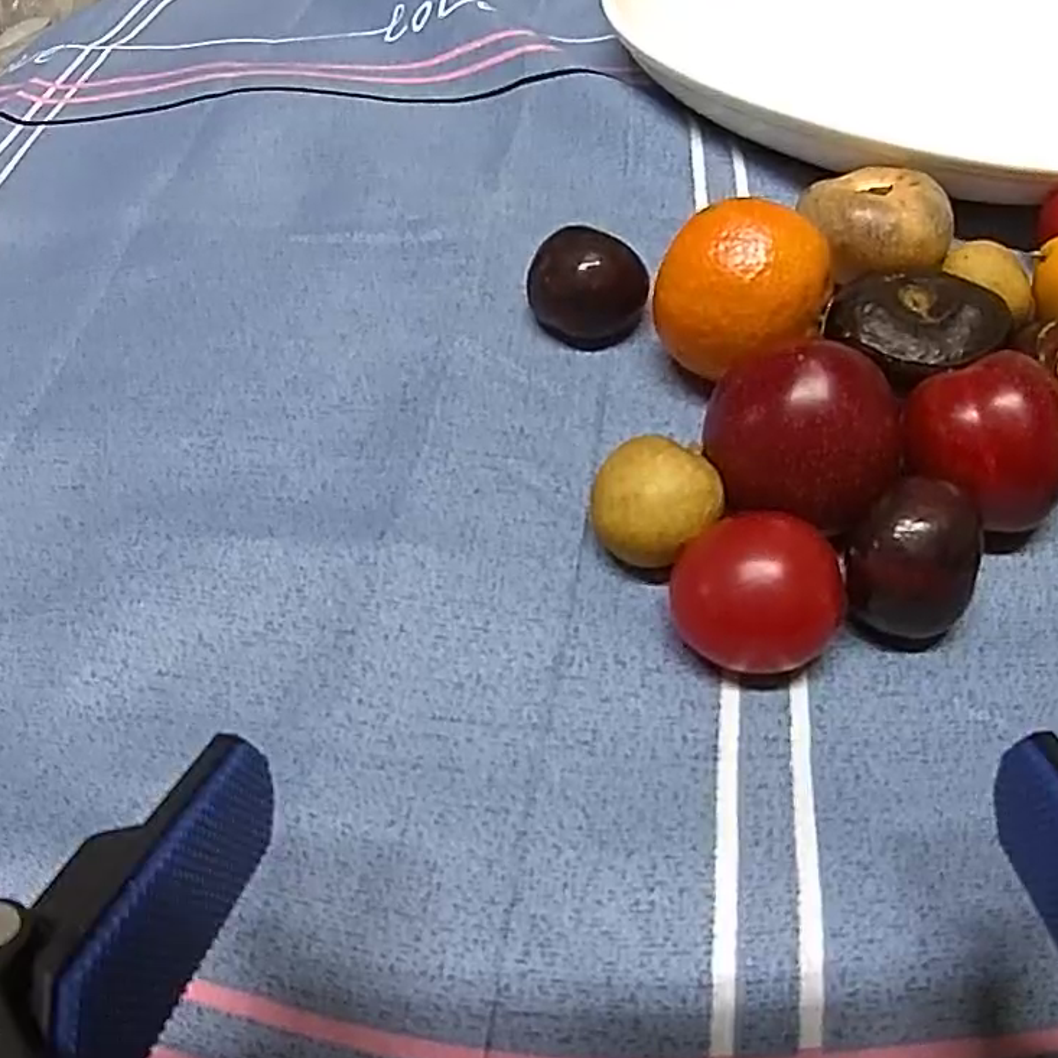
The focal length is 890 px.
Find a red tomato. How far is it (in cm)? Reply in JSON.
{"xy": [755, 582], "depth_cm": 15.6}
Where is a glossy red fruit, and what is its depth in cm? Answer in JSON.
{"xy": [987, 426], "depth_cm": 17.0}
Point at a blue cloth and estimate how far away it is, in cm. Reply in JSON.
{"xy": [634, 1038], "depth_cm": 11.8}
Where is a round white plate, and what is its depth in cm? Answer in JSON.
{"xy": [843, 48], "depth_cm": 34.7}
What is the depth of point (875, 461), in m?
0.172
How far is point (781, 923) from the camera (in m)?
0.132
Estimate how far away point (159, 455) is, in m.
0.203
